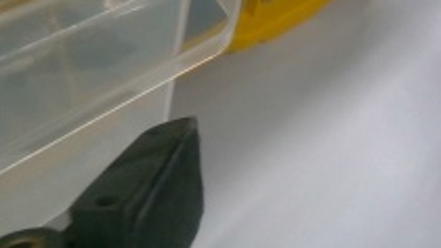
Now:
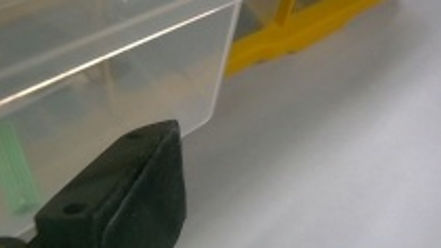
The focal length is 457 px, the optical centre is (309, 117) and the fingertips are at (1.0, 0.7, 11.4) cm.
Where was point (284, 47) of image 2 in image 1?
[255, 37]
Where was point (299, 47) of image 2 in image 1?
[271, 36]
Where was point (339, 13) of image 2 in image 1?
[312, 0]
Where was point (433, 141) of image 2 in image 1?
[405, 131]
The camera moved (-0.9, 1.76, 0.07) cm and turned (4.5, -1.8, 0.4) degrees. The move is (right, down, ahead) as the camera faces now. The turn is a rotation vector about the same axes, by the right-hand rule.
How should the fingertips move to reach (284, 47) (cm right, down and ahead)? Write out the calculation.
Same point in image 1: (255, 37)
Lens distortion: small
With the camera's turn undone = (255, 37) rotated by (-4.5, 1.8, -0.4) degrees = (270, 74)
Parallax in y = 74 − 47 = 27 px
Pixels from centre = 74 − 117 = -43 px
Depth = (focal length × move down − pixels from centre × move ahead) / parallax = (457 × 1.76 − (-43) × 0.07) / 27 = (804.32 − (-3.01)) / 27 = 807.33 / 27 = 29.9 cm
Right of the camera = (x − centre x) × depth / focal length = (284 − 309) × 29.9 / 457 = -1.6 cm
Down from the camera = (y − centre y) × depth / focal length = (47 − 117) × 29.9 / 457 = -4.6 cm
From the fingertips = (right, down, depth) − fingertips = (-1.6, -4.6, 29.9) − (1.0, 0.7, 11.4) = (-2.6, -5.3, 18.5) cm
Is that point where the fingertips would close? no
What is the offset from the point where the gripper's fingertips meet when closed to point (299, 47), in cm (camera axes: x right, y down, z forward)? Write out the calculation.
Same point in image 1: (271, 36)
Lens distortion: small
With the camera's turn undone = (271, 36) rotated by (-4.5, 1.8, -0.4) degrees = (285, 73)
Parallax in y = 73 − 47 = 26 px
Pixels from centre = 73 − 117 = -44 px
Depth = (focal length × move down − pixels from centre × move ahead) / parallax = (457 × 1.76 − (-44) × 0.07) / 26 = (804.32 − (-3.08)) / 26 = 807.4 / 26 = 31.1 cm
Right of the camera = (x − centre x) × depth / focal length = (299 − 309) × 31.1 / 457 = -0.7 cm
Down from the camera = (y − centre y) × depth / focal length = (47 − 117) × 31.1 / 457 = -4.8 cm
From the fingertips = (right, down, depth) − fingertips = (-0.7, -4.8, 31.1) − (1.0, 0.7, 11.4) = (-1.7, -5.5, 19.7) cm
Is that point where the fingertips would close? no
